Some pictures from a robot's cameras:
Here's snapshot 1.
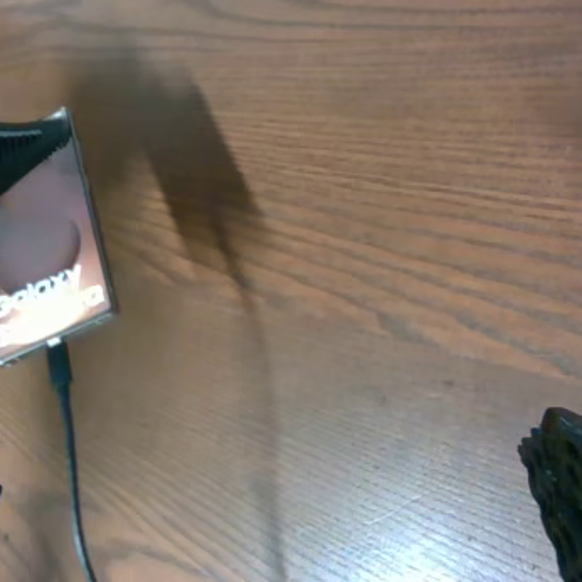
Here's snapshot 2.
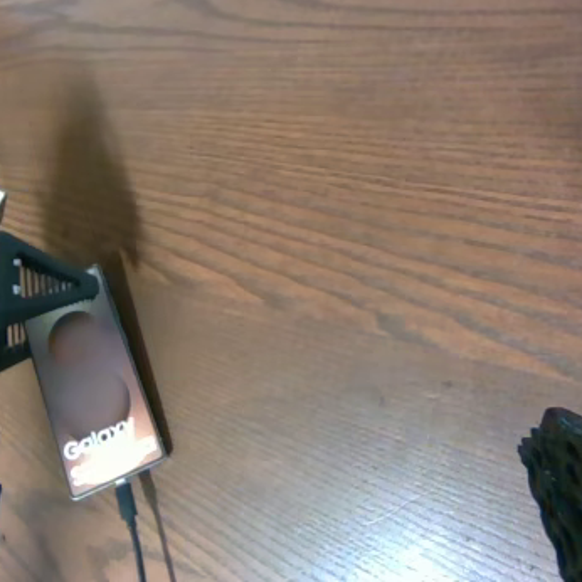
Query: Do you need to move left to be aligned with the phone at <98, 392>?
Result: yes
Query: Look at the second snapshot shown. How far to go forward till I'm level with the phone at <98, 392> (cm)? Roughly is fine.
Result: 26 cm
